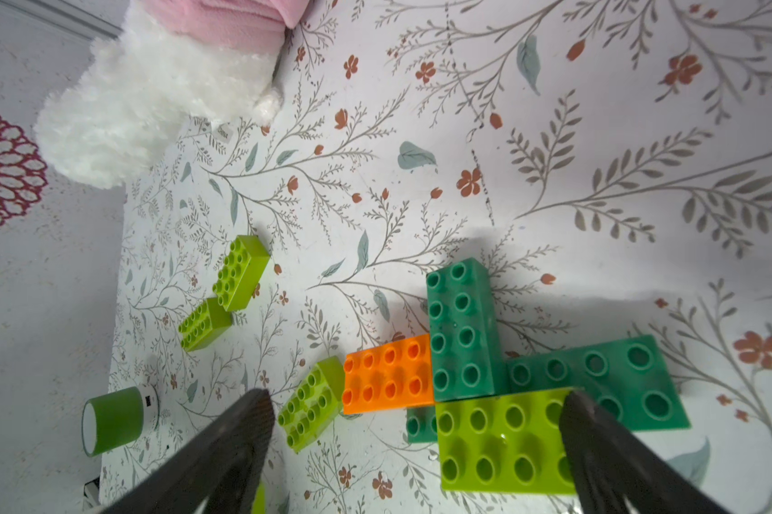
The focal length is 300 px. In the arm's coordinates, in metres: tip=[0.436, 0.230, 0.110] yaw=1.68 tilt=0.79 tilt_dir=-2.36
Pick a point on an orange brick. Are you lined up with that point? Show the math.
Orange brick: at (388, 373)
Spot straight below the gripper: (481, 367)
Offset right in the picture ~ -0.055 m
Offset up in the picture ~ -0.011 m
Picture right, in the arm's axes = (cos(yaw), sin(yaw)) = (cos(1.68), sin(1.68)) = (-0.109, 0.994)
Picture up, in the arm's axes = (-sin(yaw), cos(yaw)) = (-0.994, -0.109)
Move = offset right * picture right + offset up * picture up = -0.055 * (-0.109, 0.994) + (-0.011) * (-0.994, -0.109) = (0.017, -0.053) m
Goal = tip + move = (0.436, 0.230) + (0.017, -0.053) = (0.453, 0.177) m
Length of the move = sqrt(0.017**2 + (-0.053)**2) = 0.056 m
Lined up (within 0.02 m)? 0.056 >= 0.02, so no
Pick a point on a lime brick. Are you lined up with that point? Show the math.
Lime brick: at (500, 443)
Spot straight below the gripper: (481, 367)
Offset right in the picture ~ 0.011 m
Offset up in the picture ~ -0.024 m
Picture right, in the arm's axes = (cos(yaw), sin(yaw)) = (cos(1.68), sin(1.68)) = (-0.109, 0.994)
Picture up, in the arm's axes = (-sin(yaw), cos(yaw)) = (-0.994, -0.109)
Move = offset right * picture right + offset up * picture up = 0.011 * (-0.109, 0.994) + (-0.024) * (-0.994, -0.109) = (0.023, 0.014) m
Goal = tip + move = (0.436, 0.230) + (0.023, 0.014) = (0.459, 0.244) m
Length of the move = sqrt(0.023**2 + 0.014**2) = 0.027 m
Lined up (within 0.02 m)? 0.027 >= 0.02, so no
